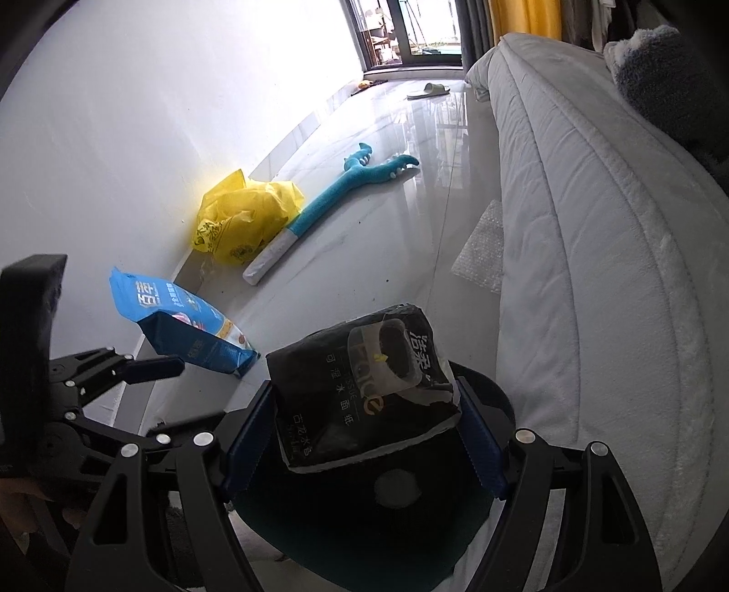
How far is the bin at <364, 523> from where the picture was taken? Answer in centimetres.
34.5 cm

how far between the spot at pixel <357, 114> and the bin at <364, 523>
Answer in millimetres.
1565 mm

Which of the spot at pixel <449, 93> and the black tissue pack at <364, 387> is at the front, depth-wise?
The black tissue pack at <364, 387>

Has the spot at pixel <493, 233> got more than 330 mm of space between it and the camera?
Yes

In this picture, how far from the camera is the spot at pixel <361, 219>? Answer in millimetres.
750 mm

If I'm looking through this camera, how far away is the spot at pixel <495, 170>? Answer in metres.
0.737 m

